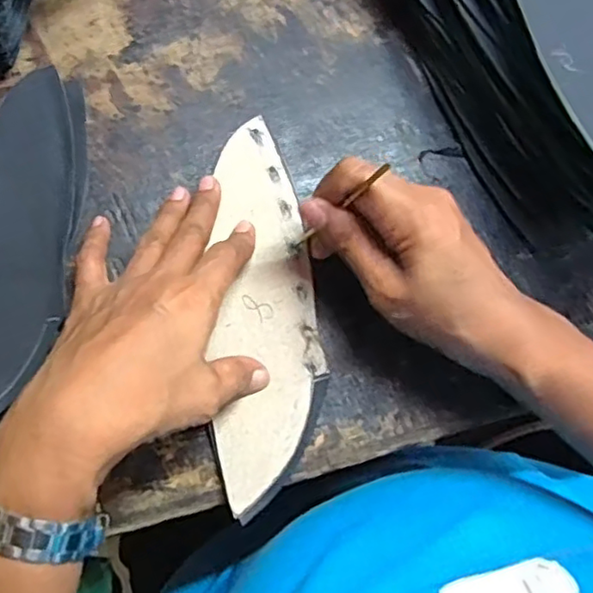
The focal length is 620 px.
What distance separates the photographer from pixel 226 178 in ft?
1.226

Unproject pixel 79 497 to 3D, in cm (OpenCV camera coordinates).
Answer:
(-8.6, 7.4, 24.5)

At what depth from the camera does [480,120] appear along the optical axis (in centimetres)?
39.8

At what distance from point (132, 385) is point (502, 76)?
0.267 metres

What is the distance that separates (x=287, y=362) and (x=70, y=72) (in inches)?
9.08

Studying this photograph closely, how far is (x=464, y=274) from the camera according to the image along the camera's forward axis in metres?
0.312

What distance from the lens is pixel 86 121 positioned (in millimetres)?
366

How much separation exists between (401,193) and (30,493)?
203 millimetres

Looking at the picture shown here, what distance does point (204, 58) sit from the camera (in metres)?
0.393

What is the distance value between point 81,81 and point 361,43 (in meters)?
0.194

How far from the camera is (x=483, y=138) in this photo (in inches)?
15.73

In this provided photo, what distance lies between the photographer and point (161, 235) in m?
0.335

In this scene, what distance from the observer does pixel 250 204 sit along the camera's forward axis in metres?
0.373

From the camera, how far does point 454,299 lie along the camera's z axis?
310 mm

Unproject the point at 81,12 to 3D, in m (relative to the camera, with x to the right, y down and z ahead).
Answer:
(-0.150, -0.199, 0.383)

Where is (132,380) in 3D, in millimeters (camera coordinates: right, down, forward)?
(-71, 32, 261)

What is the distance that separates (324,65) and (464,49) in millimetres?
87
